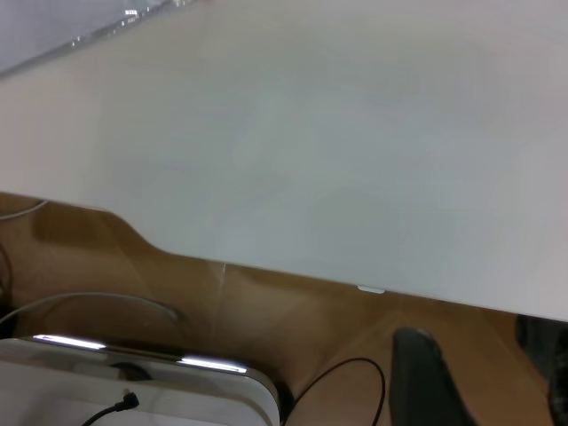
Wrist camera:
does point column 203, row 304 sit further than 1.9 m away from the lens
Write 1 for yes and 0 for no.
0
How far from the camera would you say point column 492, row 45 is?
Somewhere near 0.44 m.
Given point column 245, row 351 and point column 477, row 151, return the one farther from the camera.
It's point column 245, row 351.
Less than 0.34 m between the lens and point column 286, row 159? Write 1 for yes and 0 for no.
0
